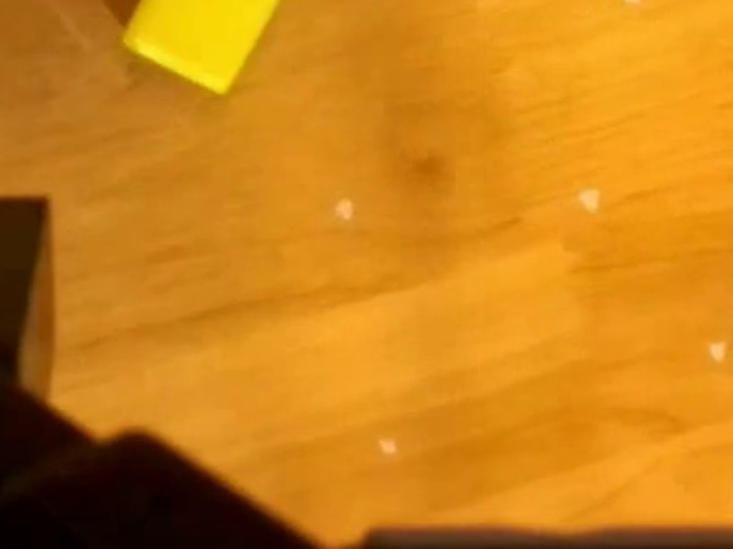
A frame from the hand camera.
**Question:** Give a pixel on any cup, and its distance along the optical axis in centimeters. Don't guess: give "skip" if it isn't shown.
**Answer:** skip

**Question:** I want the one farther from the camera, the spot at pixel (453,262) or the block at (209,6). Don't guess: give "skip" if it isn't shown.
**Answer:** The spot at pixel (453,262)

